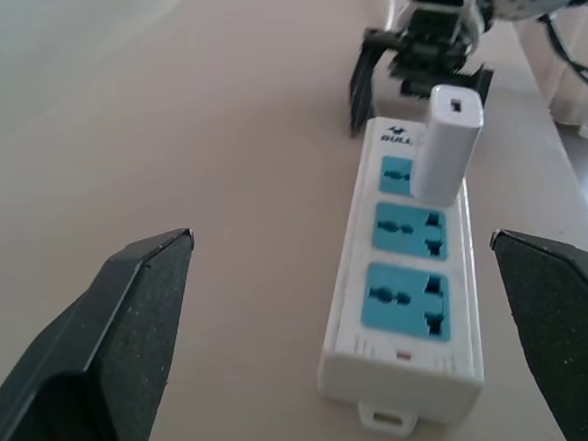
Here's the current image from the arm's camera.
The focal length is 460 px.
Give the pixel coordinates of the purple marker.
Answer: not visible
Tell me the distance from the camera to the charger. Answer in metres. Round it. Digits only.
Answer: 0.20
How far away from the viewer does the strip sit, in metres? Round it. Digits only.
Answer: 0.18
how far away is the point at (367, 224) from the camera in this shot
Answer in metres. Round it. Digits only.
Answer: 0.20
